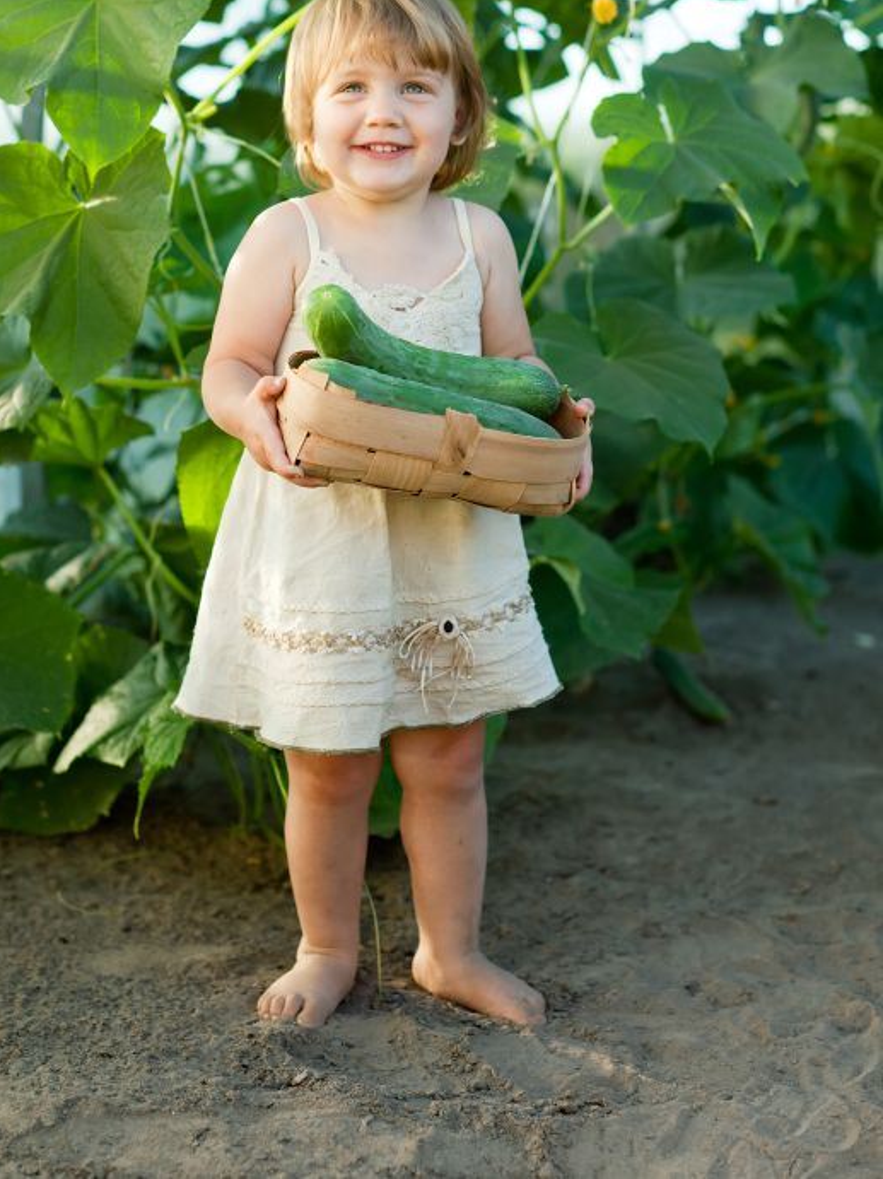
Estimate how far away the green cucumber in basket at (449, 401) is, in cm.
142.0
